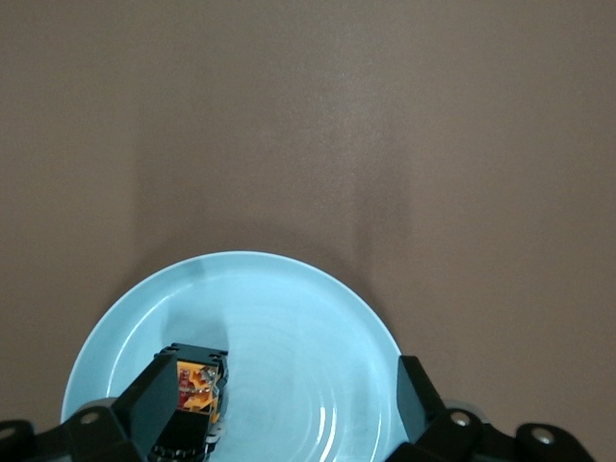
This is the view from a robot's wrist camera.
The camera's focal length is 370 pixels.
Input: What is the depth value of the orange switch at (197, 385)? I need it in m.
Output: 0.185 m
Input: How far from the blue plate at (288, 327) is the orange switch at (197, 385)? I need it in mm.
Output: 55 mm
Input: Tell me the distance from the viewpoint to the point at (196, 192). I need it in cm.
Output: 21.4 cm
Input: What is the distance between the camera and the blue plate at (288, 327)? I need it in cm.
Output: 20.8 cm
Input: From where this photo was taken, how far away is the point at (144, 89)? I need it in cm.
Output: 21.5 cm
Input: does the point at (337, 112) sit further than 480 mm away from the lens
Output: no
